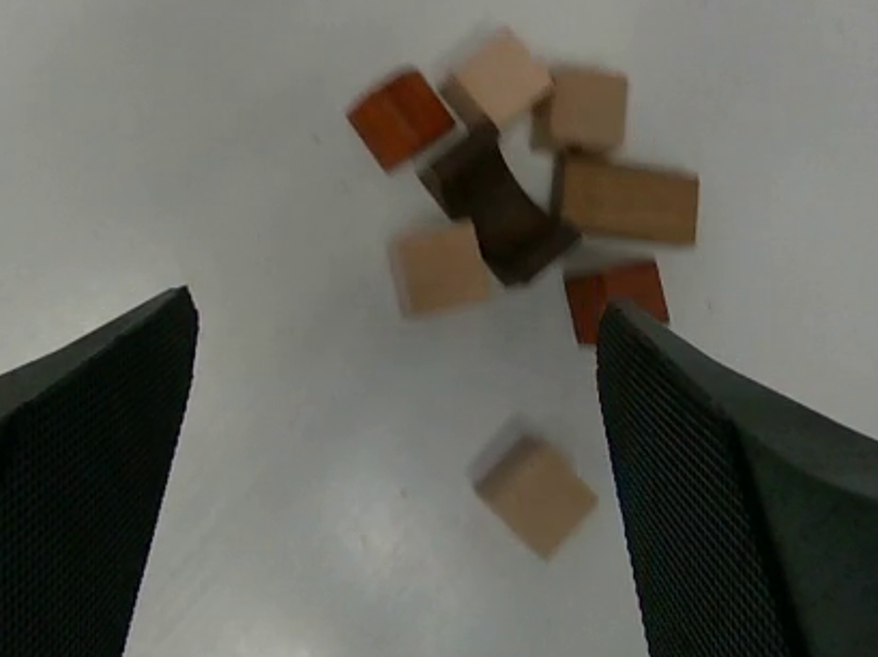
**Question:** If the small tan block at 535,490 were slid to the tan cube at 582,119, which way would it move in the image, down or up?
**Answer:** up

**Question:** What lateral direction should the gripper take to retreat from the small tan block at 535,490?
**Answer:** left

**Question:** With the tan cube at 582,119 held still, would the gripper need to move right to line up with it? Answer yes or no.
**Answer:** yes

